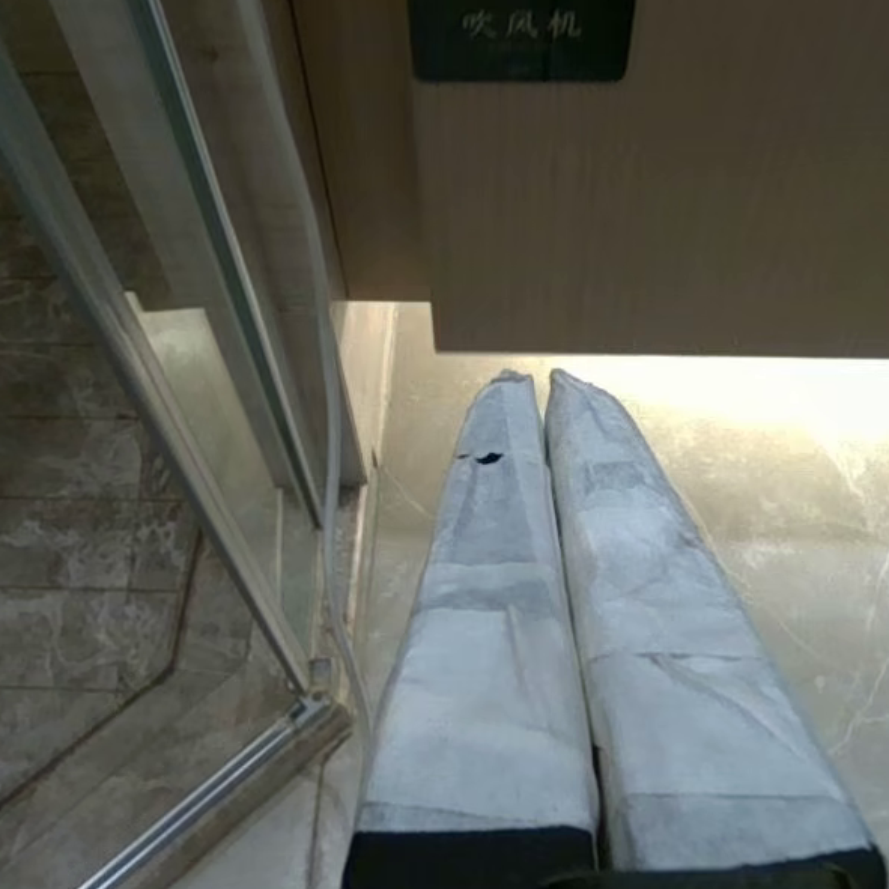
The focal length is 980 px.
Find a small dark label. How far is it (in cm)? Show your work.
Pixel: (495, 32)
Edge pixels: (411, 33), (629, 33)
Apparent size = 629 − 411 = 218 px
True size ≈ 10.1 cm
Depth = focal length × true size / apparent size = 980 × 10.1 / 218 = 45.4 cm
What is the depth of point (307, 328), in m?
0.57
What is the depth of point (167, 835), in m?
0.60
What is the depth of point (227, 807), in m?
0.61
